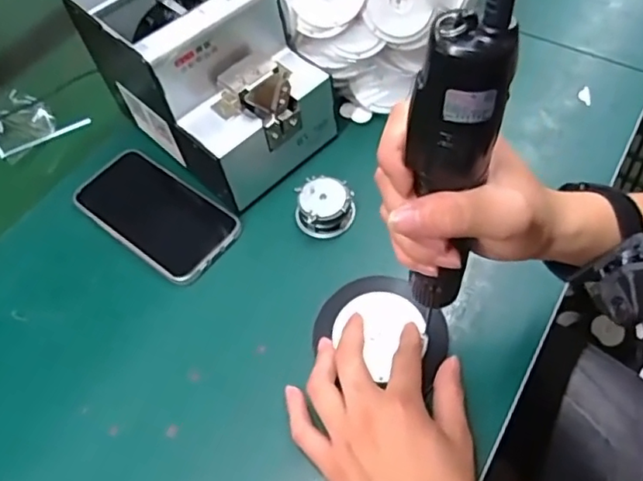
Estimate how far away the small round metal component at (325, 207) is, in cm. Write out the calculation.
Edge pixels: (324, 175), (324, 239)
True size parallel to the image plane: about 5.4 cm
Size in the image = 239 - 175 = 64 px
Focal length: about 590 px
Distance = focal length * true size / size in the image = 590 * 5.4 / 64 = 49.8 cm
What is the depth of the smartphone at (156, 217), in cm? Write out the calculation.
Edge pixels: (100, 170), (216, 258)
True size parallel to the image plane: about 12.6 cm
Size in the image = sqrt((216 - 100)^2 + (258 - 170)^2) = 146 px
Distance = focal length * true size / size in the image = 590 * 12.6 / 146 = 50.9 cm
